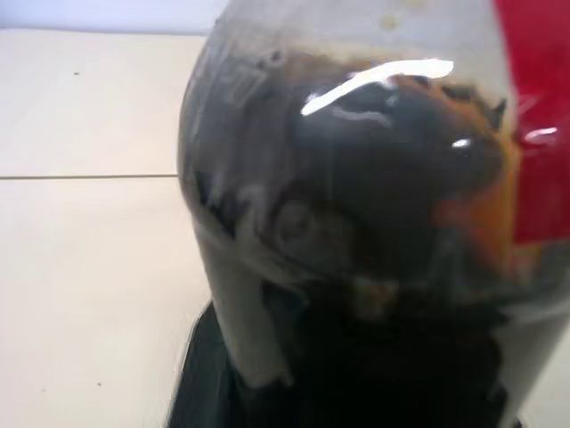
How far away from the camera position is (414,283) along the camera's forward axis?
0.359ft

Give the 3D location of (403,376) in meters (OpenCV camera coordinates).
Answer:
(0.025, 0.034, 0.073)

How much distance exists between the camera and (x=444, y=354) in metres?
0.083

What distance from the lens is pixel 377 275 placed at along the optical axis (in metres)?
0.110

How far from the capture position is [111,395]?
0.419 ft

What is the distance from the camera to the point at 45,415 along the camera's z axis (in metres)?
0.123

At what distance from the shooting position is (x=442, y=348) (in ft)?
0.274

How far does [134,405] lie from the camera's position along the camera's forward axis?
12.5cm

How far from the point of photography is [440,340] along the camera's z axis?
0.278 ft

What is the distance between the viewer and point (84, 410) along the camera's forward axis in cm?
12.4

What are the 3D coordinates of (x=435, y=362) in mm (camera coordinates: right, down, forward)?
(34, 34, 79)
